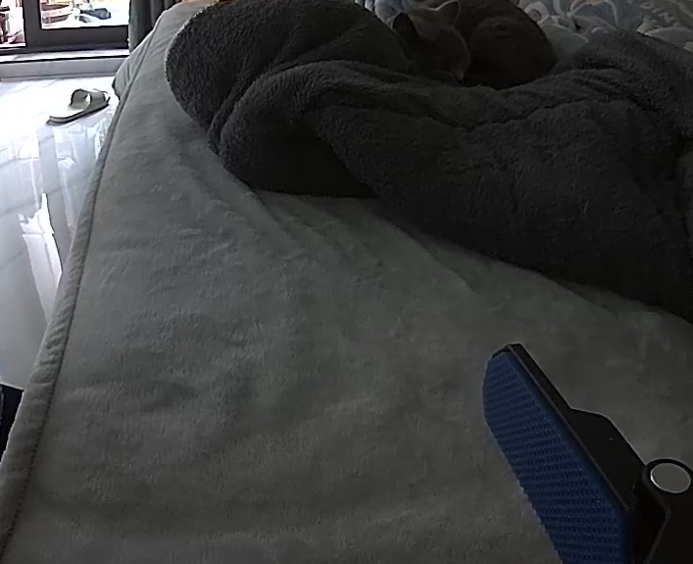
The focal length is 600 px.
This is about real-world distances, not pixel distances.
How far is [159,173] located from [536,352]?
0.391 meters

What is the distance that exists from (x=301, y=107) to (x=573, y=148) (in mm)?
248

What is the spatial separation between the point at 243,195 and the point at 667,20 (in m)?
0.887

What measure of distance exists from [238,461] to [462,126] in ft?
1.268

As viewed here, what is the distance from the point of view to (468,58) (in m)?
0.697

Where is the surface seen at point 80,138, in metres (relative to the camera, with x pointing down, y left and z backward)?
(-0.420, 0.795, -1.650)

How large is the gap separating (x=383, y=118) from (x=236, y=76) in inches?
6.52

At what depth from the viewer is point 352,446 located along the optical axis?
315mm

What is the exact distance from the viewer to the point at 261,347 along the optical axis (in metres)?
0.370

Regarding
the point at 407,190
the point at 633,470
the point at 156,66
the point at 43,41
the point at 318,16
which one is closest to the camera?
the point at 633,470

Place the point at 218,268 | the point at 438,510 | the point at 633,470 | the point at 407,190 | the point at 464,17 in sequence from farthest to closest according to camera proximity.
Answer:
the point at 464,17
the point at 407,190
the point at 218,268
the point at 438,510
the point at 633,470

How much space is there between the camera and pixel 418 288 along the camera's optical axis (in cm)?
46.1

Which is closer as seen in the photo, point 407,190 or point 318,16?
point 407,190

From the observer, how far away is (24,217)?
1.270m

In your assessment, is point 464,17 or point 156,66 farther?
point 156,66

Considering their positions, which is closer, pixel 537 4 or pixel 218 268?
pixel 218 268

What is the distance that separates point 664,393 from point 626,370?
0.034 m

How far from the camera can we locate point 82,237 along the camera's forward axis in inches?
18.77

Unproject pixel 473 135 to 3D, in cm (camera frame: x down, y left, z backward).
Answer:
(-13.3, -12.2, -54.8)

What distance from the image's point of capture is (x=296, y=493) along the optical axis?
0.288m

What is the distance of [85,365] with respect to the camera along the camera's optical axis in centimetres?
34.2

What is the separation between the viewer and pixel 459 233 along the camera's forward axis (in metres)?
0.511

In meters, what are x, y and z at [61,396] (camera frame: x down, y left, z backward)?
(0.072, 0.162, -0.319)
